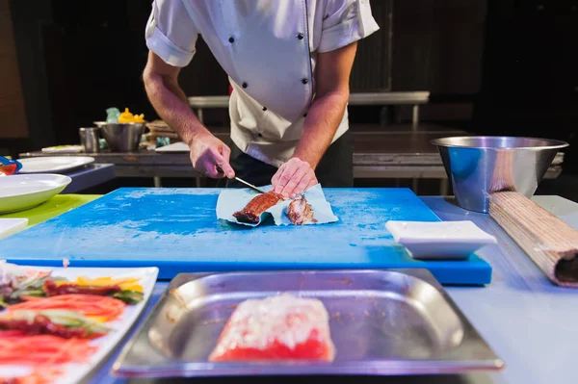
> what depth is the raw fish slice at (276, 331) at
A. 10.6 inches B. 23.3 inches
B
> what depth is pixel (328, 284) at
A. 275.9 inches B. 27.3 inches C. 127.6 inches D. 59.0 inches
B
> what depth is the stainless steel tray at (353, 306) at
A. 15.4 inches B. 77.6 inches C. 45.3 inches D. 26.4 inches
D
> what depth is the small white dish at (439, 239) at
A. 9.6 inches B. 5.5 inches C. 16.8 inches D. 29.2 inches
D
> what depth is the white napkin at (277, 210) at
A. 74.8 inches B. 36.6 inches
B
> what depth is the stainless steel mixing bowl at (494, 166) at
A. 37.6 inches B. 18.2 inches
A
